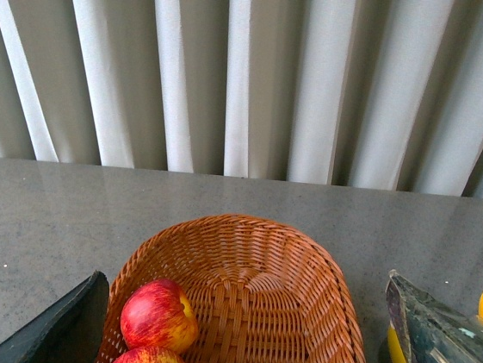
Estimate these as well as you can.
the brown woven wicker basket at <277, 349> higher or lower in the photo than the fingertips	lower
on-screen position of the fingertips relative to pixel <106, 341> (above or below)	above
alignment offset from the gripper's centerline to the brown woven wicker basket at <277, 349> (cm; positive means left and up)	[-5.6, -22.3]
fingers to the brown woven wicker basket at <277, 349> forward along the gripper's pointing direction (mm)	152
